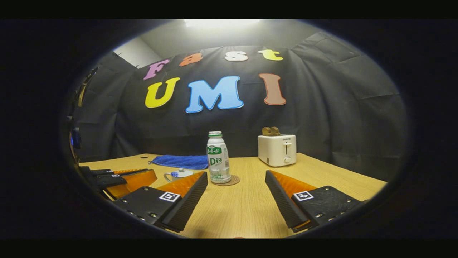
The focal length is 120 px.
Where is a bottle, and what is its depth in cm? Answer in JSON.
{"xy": [218, 158], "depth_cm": 30.4}
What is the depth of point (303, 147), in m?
0.605
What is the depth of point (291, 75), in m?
0.596
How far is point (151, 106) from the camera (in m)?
0.756
